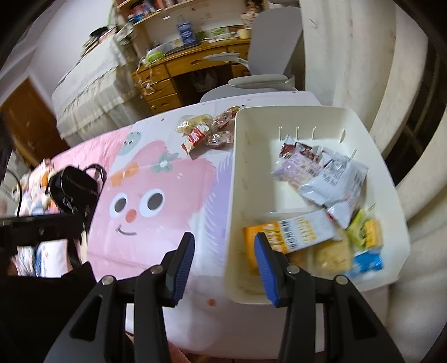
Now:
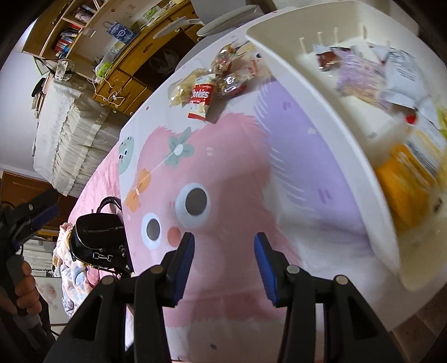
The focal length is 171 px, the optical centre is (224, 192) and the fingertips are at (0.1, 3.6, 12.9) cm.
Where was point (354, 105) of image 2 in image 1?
[283, 189]
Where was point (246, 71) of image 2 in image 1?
[228, 136]
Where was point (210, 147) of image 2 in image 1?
[181, 173]
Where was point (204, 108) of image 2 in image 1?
[190, 147]
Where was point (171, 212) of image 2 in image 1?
[137, 200]
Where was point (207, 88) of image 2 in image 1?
[199, 135]
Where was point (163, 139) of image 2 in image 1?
[158, 151]
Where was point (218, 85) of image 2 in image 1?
[208, 136]
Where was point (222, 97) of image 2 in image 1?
[206, 145]
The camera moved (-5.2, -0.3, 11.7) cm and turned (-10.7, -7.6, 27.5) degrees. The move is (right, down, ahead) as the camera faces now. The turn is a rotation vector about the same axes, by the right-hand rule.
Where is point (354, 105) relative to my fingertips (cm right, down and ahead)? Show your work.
In image 1: (283, 189)
Lens distortion: too large to triangulate
Estimated depth ≈ 14.8 cm
Right of the camera ≈ 16.5 cm
Down from the camera ≈ -11.1 cm
From the fingertips = (right, down, depth) − fingertips = (16.5, -11.1, 14.8) − (0.1, 3.6, 12.9) = (16.4, -14.7, 1.9) cm
If I closed now, would that point be between the fingertips? no
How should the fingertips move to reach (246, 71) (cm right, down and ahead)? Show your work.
In image 1: (228, 136)
Lens distortion: too large to triangulate
Estimated depth ≈ 20.3 cm
Right of the camera ≈ 3.2 cm
Down from the camera ≈ -17.7 cm
From the fingertips = (right, down, depth) − fingertips = (3.2, -17.7, 20.3) − (0.1, 3.6, 12.9) = (3.1, -21.3, 7.4) cm
If I closed now, would that point be between the fingertips? no
